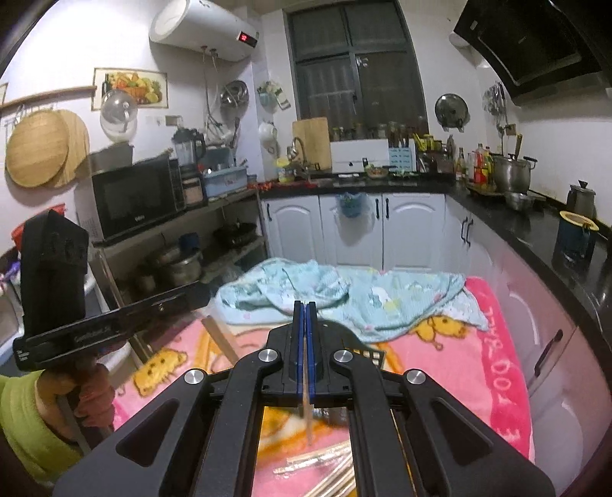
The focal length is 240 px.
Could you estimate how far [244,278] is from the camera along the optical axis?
2.483ft

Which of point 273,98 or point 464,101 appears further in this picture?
point 273,98

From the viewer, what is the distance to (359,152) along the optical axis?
5.942 feet

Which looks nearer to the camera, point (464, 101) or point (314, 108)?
point (464, 101)

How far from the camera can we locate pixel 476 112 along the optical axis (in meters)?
1.268

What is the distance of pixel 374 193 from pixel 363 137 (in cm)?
73.5

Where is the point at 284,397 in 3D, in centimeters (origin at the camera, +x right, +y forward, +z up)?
(-0.6, 6.5, -4.7)

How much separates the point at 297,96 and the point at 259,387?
2.295 metres

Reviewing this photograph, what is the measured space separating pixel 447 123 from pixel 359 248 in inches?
50.65

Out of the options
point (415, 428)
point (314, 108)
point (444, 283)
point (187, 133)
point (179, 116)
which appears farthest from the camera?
point (314, 108)

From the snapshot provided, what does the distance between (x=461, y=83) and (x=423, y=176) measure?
37.47 inches

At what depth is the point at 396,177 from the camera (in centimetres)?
160.6

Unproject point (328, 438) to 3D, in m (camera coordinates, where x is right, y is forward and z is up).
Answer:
(0.037, 0.272, -0.284)

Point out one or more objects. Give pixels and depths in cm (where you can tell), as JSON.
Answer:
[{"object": "crumpled light-blue cloth", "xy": [344, 298], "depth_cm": 57.7}, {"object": "black worktop", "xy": [382, 183], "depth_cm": 139.5}, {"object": "steel pot", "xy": [513, 172]}, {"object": "pink cartoon-printed blanket", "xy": [451, 355], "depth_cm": 36.7}, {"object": "water heater", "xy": [202, 30]}, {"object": "microwave", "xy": [134, 199], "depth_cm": 75.3}]

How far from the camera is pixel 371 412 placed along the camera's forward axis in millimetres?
52

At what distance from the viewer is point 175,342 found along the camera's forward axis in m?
0.510

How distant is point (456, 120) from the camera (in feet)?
4.496

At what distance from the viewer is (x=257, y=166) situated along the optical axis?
6.037 ft
